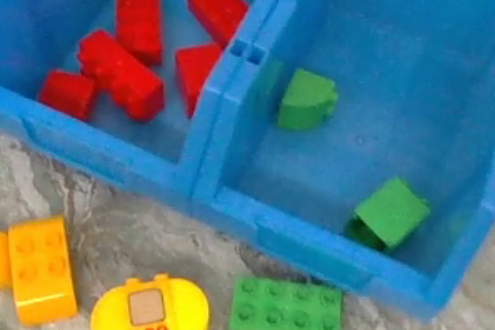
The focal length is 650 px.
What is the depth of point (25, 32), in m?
0.40
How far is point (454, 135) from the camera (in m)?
0.47
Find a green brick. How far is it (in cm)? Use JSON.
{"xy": [382, 222], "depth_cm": 39.4}
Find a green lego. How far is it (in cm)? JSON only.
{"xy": [279, 310], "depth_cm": 37.5}
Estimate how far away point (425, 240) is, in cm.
40.0
